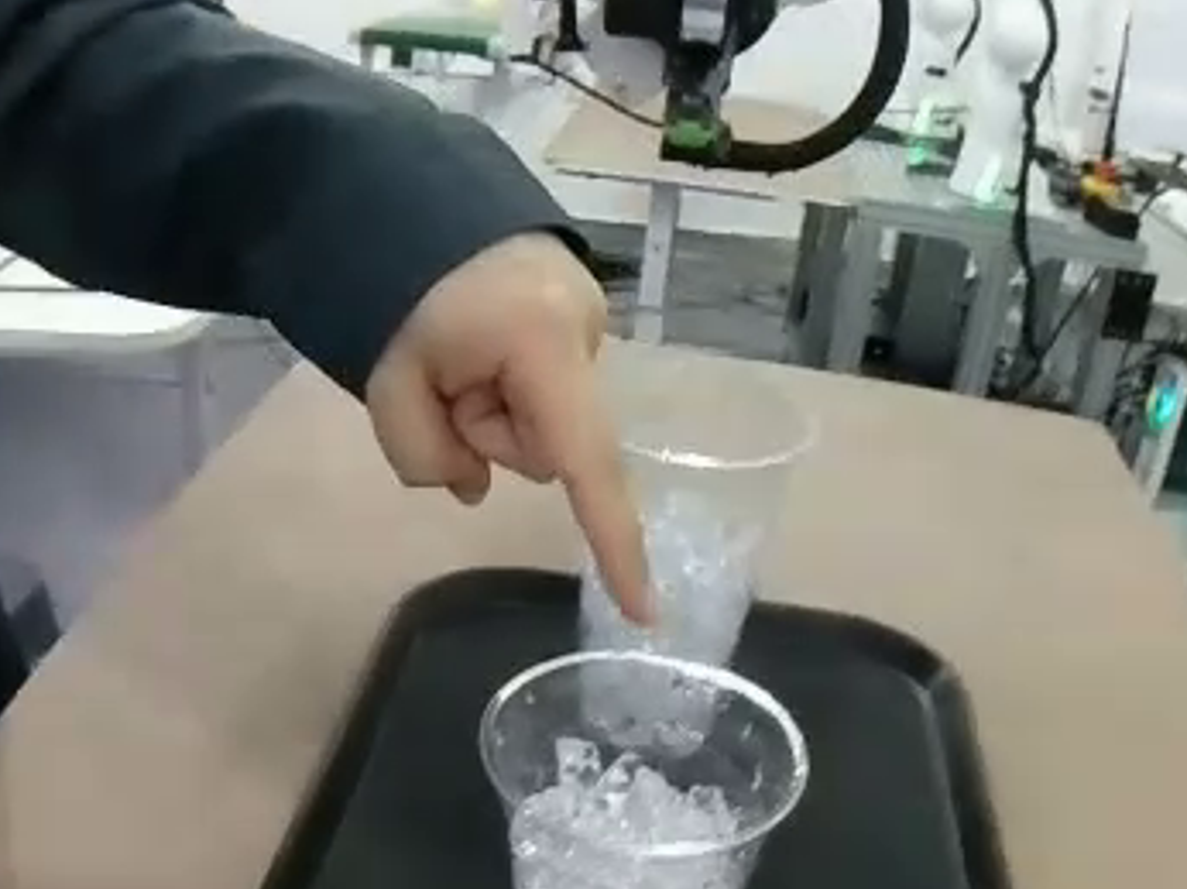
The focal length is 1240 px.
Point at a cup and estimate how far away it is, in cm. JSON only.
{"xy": [598, 846], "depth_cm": 31.5}
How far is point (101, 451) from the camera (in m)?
2.41
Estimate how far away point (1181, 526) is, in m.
2.67
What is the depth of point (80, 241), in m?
0.41
